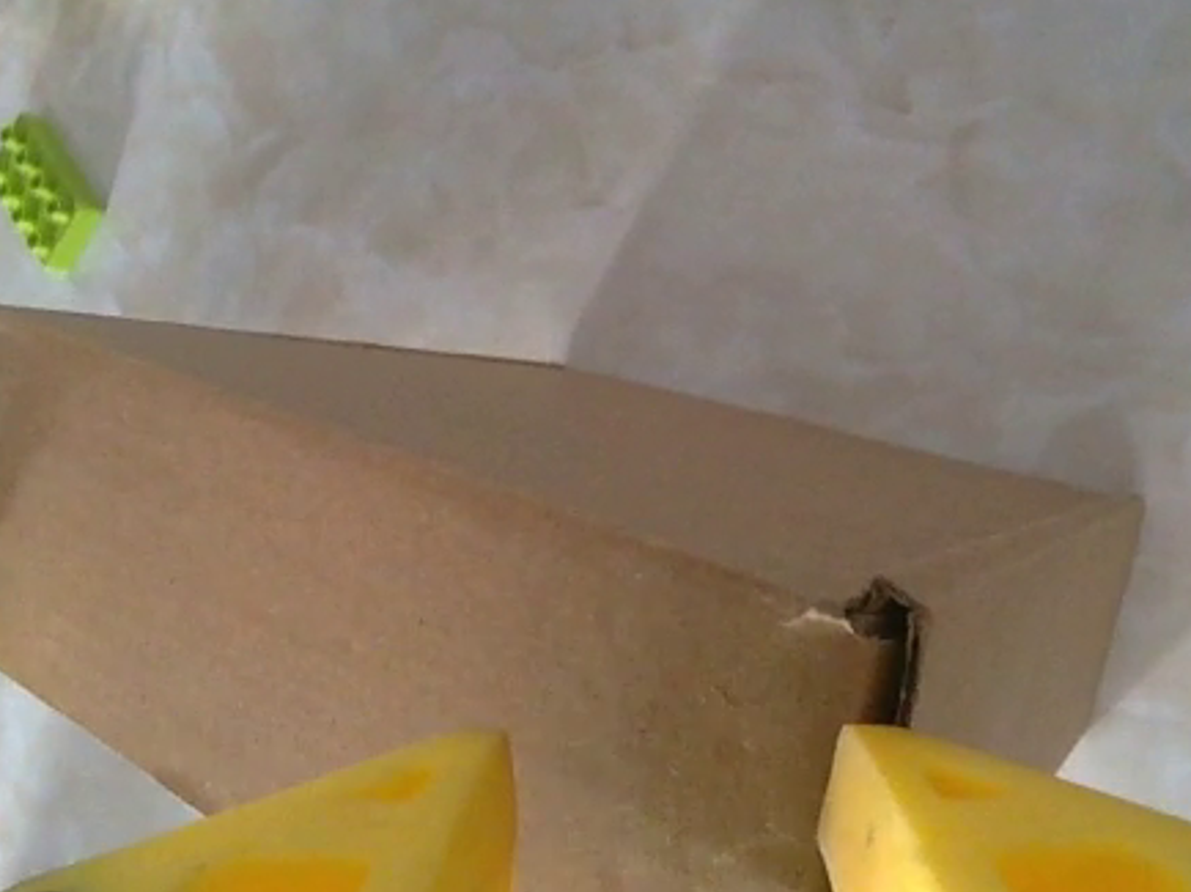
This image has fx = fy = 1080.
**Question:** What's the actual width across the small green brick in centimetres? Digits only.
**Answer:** 3.4

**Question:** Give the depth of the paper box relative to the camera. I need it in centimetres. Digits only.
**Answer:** 11.5

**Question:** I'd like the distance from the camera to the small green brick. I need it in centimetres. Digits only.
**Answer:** 40.7

